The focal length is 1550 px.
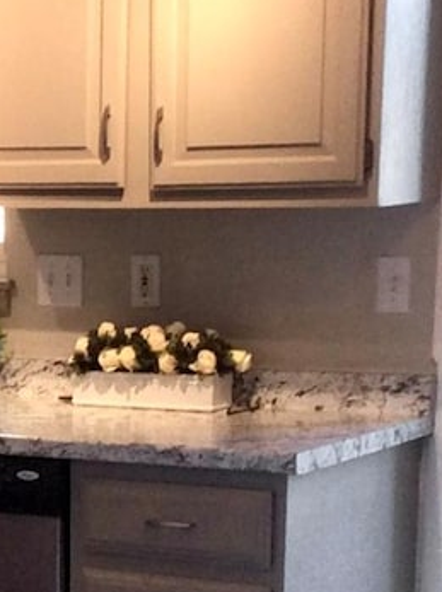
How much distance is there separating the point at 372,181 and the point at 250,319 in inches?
22.5

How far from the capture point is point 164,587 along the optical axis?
3071 millimetres

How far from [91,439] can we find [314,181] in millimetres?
693

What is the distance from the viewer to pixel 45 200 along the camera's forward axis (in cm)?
350

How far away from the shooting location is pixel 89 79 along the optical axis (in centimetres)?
339

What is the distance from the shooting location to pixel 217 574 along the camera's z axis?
3.02 m

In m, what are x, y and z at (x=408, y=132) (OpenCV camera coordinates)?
(0.39, -0.34, 3.24)

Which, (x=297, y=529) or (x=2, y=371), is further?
(x=2, y=371)

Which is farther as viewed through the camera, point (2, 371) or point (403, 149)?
point (2, 371)

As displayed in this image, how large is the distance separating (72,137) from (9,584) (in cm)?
97

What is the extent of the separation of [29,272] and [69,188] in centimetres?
42

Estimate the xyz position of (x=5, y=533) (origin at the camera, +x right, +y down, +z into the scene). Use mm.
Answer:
(-436, 479, 3177)

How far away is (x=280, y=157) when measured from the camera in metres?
3.22

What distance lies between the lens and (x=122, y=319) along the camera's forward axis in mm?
3718

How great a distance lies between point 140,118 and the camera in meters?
3.35

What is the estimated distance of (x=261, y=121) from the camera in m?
3.23

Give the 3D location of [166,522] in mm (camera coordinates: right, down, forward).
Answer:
(-107, 439, 3053)

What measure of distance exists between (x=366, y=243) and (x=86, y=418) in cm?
73

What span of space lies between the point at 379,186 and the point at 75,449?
804 millimetres

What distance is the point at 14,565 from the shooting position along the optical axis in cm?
318

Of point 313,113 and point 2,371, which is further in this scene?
point 2,371
